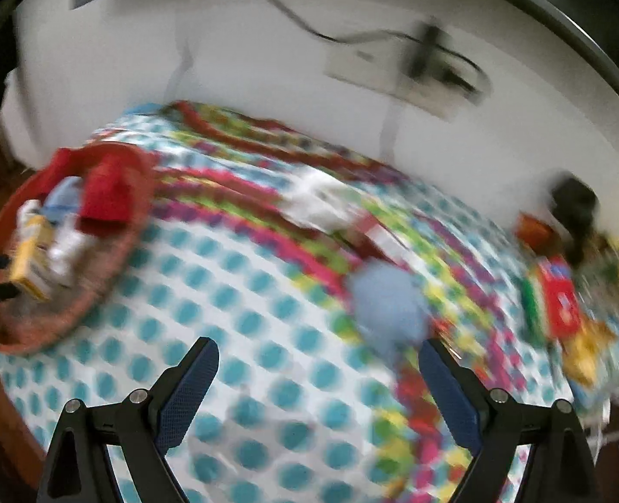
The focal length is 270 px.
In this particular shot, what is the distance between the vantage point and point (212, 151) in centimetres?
36.6

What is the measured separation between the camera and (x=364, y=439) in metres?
0.172

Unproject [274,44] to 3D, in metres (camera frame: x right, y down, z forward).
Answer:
(-0.051, -0.290, 0.288)

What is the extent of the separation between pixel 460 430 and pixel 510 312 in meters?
0.296

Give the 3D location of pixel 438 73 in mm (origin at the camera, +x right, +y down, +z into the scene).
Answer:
(163, -234, 259)

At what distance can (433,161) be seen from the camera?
359mm

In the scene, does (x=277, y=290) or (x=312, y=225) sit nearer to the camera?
(x=277, y=290)

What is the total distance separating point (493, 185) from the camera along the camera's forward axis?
1.134 feet

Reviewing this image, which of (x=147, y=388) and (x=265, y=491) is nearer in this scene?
(x=265, y=491)

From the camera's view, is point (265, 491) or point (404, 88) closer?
point (265, 491)

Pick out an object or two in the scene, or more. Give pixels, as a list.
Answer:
- packets (561, 306)

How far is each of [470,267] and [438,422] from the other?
0.201m

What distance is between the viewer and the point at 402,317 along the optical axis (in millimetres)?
213

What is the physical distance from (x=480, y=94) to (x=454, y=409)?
0.371 metres

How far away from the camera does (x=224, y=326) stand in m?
0.216

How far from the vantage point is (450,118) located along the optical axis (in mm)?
300

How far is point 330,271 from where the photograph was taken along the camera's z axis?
0.265 meters

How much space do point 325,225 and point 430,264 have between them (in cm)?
13.3
